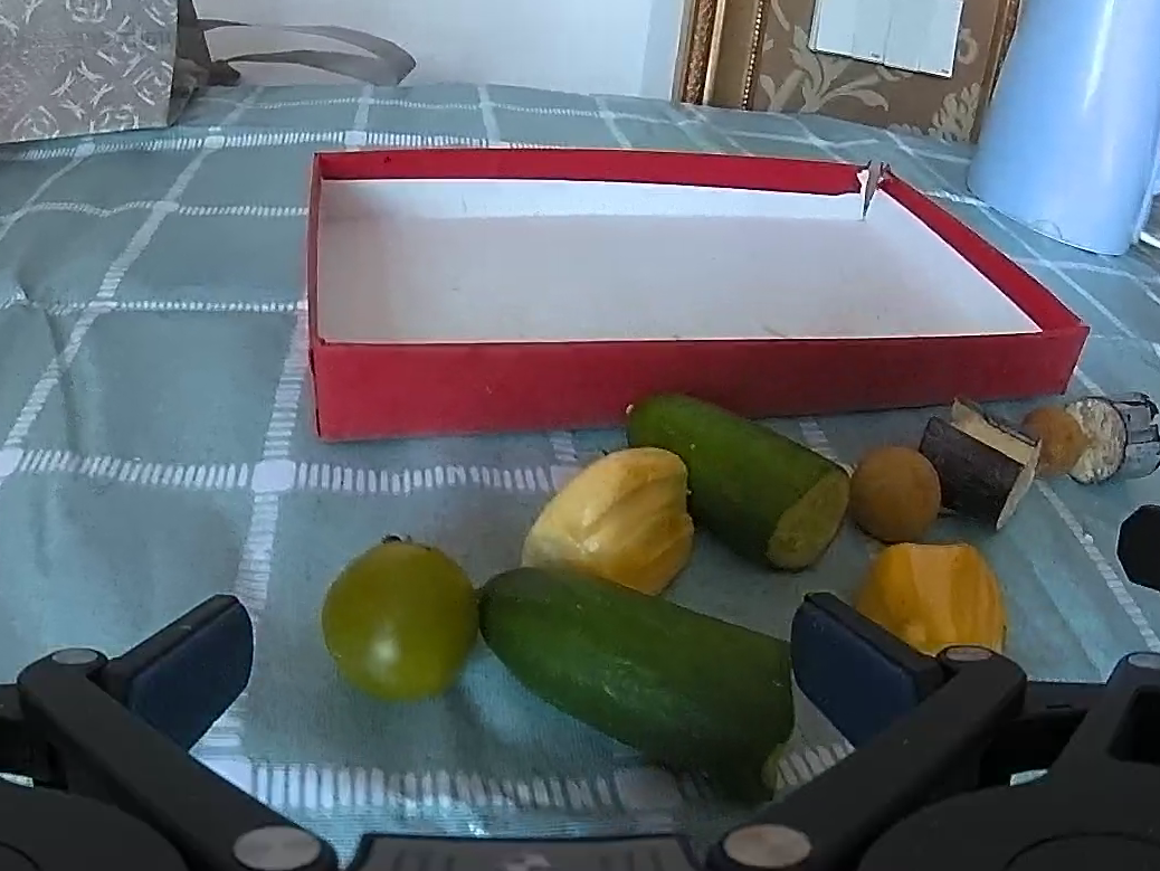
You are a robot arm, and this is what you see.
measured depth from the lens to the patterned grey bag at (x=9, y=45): 439 mm.
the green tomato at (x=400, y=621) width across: 33 mm.
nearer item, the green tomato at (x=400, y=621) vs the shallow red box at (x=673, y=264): The green tomato.
